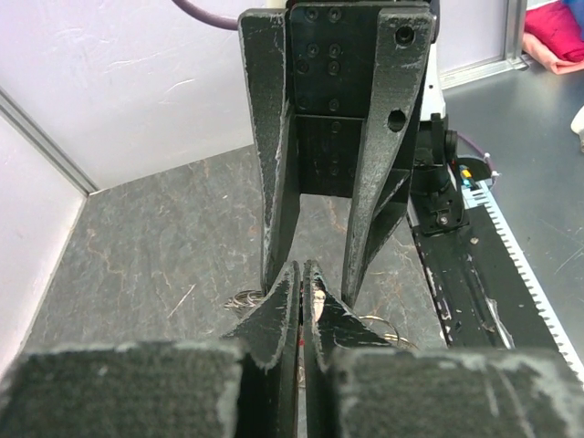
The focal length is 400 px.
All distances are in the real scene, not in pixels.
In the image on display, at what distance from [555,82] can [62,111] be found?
3.254ft

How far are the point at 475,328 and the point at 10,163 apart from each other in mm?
913

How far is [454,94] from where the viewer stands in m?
0.778

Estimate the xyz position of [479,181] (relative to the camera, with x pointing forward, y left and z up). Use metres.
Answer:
(0.617, -0.300, 0.061)

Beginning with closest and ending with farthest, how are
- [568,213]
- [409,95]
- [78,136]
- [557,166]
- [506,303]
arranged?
[409,95] → [506,303] → [568,213] → [557,166] → [78,136]

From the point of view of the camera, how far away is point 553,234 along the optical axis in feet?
1.707

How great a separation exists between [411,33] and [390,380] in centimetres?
15.4

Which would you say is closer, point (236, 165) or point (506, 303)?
point (506, 303)

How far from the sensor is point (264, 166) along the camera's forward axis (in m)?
0.174

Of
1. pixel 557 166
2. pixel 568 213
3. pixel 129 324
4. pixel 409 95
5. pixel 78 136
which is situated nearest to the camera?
pixel 409 95

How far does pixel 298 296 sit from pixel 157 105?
2.769ft

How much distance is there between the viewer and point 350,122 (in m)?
0.195

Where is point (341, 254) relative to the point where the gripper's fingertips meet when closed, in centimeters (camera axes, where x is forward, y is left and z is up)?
(46.7, -7.4, -3.6)

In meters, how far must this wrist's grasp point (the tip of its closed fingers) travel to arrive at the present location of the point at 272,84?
0.082

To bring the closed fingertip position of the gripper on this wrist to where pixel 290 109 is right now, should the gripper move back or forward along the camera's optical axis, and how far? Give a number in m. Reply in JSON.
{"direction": "forward", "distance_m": 0.034}

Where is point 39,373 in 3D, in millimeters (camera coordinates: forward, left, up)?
(33, 21, -13)

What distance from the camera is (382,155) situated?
16.3 centimetres

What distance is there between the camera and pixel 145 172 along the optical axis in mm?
990

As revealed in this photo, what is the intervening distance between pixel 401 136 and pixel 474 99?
0.689m

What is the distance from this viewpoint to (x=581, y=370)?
41.1 cm

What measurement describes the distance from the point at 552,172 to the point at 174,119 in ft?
2.428

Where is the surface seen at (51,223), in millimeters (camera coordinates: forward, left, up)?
(885, 529, -9)

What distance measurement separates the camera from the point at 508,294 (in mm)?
488

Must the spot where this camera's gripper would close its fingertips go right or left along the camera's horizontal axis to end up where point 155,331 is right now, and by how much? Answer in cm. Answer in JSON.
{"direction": "left", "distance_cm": 22.2}

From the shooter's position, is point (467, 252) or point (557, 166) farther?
point (557, 166)

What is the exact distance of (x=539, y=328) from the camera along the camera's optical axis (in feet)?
1.479

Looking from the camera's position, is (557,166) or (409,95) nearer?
(409,95)
